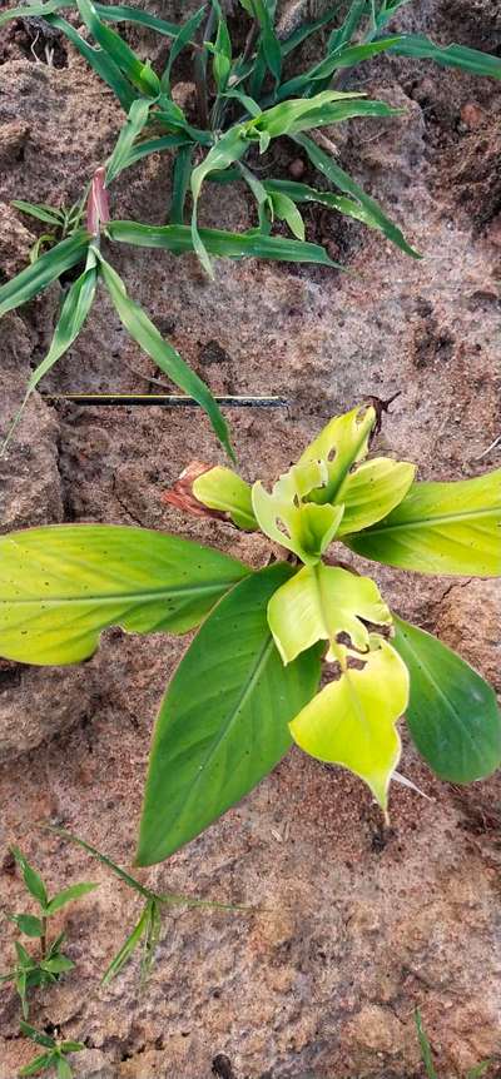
In the real scene, the grass blade at (219, 242) and the yellow-green leaf at (360, 719) are separated by 0.41 m, point to point.
The true width of the unfurled new leaf at (325, 611) is 0.06 m.
Judging from the image, the grass blade at (219, 242) is about 0.19 m long.
Edge to edge, the grass blade at (219, 242) spans 0.02 m.
Comparing the unfurled new leaf at (325, 611) with the grass blade at (219, 242), the nearer to the camera is the unfurled new leaf.
